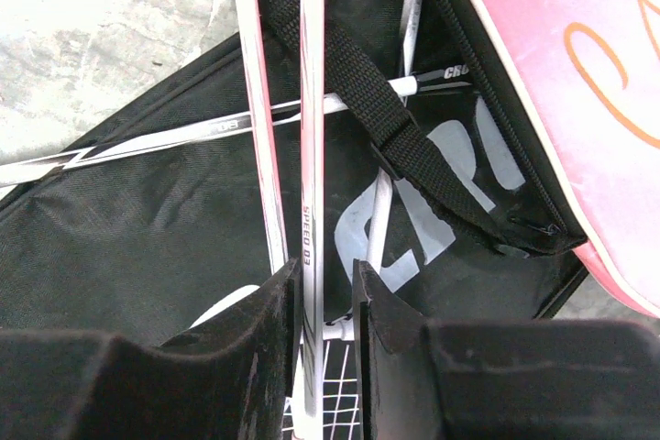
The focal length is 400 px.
Q: If the arm reached for the image centre instead of the pink SPORT cover located at column 613, row 63, which way would it be off from the pink SPORT cover located at column 613, row 63, left or right?
A: left
Q: If the wrist turned the camera toward the black cover located at column 115, row 247, would it be turning left or right?
A: left
